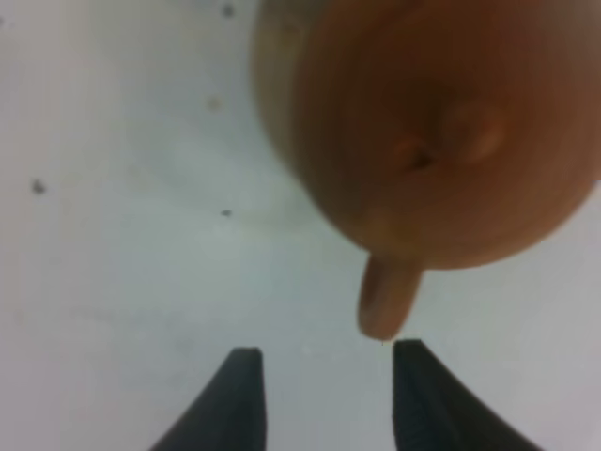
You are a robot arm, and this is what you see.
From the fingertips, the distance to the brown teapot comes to three inches.
